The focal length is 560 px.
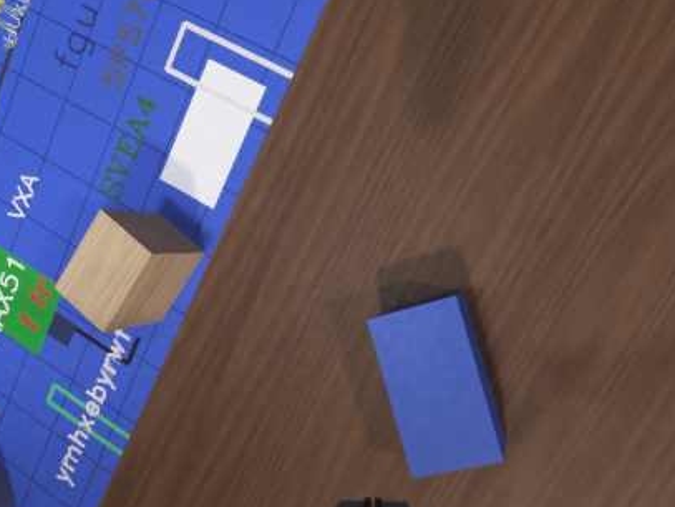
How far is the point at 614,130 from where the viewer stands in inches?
8.47

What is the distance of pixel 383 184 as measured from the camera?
247mm

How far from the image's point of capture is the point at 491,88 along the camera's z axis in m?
0.231

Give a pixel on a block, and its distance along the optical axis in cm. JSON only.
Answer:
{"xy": [438, 386], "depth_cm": 21.9}

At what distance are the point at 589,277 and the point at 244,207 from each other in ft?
0.515

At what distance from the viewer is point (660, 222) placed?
0.210m

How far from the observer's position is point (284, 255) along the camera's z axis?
0.264m

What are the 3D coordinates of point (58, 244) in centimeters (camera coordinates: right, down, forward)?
(-14.7, -0.4, 30.9)

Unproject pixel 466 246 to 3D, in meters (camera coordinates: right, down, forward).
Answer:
(0.055, -0.003, 0.235)

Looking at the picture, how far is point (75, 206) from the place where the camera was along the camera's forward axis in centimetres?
30.5

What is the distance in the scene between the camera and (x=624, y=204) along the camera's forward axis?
0.214 m

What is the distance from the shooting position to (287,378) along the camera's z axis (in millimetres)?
264
